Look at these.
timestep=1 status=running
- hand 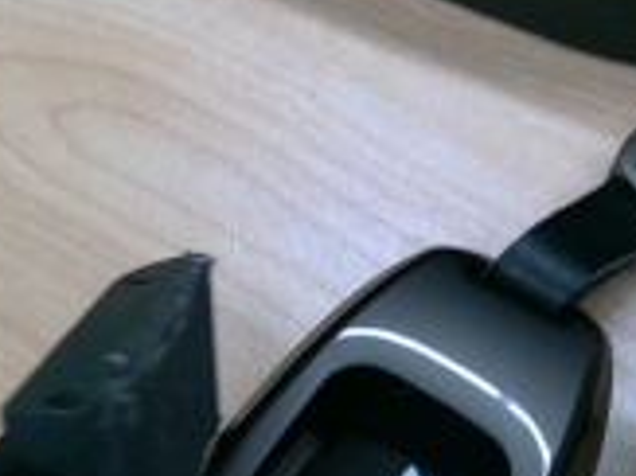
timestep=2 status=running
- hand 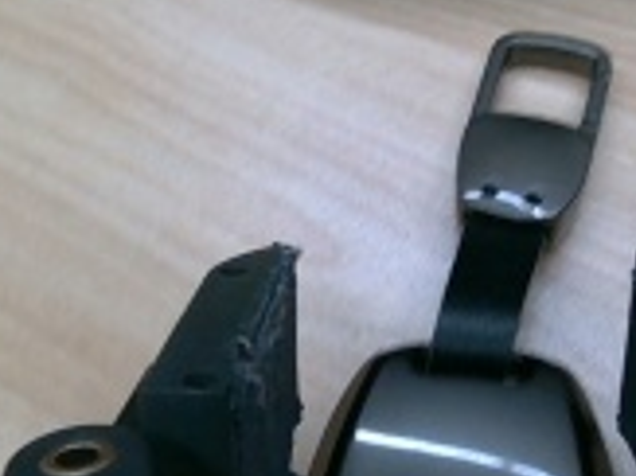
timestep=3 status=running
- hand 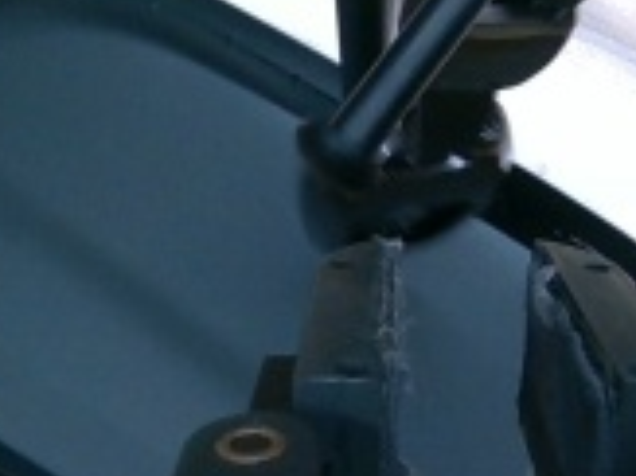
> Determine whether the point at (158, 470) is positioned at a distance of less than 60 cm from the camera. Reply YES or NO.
YES.
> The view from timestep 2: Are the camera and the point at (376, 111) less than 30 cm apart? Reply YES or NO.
YES.
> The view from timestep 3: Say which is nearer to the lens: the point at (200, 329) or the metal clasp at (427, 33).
Of the metal clasp at (427, 33) and the point at (200, 329), the one nearer the lens is the metal clasp at (427, 33).
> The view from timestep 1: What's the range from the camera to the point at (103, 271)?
As far as I can tell, the point at (103, 271) is 13.5 cm from the camera.
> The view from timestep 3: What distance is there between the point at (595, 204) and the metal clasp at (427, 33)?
Straight-line distance, the point at (595, 204) to the metal clasp at (427, 33): 19.8 cm.
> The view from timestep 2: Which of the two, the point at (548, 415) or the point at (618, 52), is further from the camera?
Between the point at (548, 415) and the point at (618, 52), the one lying at greater depth is the point at (618, 52).
